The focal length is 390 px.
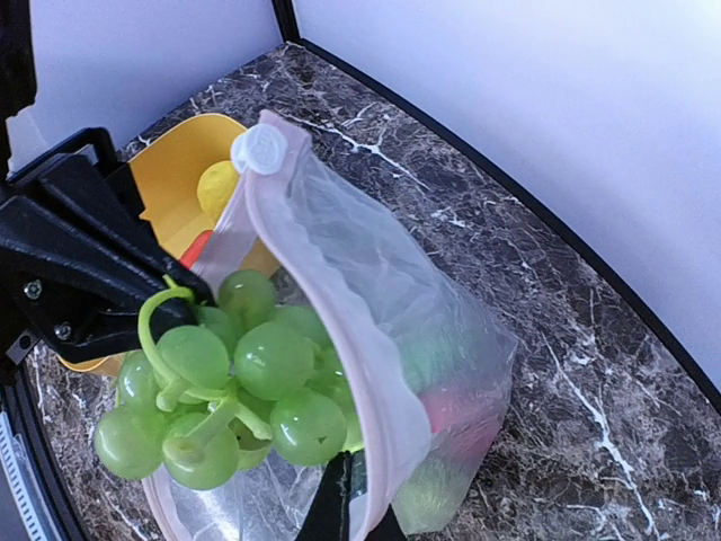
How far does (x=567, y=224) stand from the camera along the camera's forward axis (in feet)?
1.474

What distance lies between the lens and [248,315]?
0.342 ft

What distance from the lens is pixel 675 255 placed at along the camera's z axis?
12.52 inches

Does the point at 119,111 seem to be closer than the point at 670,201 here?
No

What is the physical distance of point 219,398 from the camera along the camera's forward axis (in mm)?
84

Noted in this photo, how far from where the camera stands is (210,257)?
0.373 ft

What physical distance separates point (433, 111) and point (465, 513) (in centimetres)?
52.9

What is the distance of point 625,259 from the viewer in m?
0.385

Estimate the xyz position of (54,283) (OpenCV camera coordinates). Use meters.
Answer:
(-0.100, 0.004, 0.104)

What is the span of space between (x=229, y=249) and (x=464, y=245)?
37.0 cm

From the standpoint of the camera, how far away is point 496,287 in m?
0.414

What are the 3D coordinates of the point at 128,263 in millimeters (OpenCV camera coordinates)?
(-61, -2, 94)

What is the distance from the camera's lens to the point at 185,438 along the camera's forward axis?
0.078 metres

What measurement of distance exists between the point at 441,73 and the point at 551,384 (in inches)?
16.30

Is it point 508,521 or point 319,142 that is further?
point 319,142

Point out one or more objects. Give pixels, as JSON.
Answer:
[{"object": "pink zipper", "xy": [366, 383]}]

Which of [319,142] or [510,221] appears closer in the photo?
[510,221]

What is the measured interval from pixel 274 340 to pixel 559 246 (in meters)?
0.435
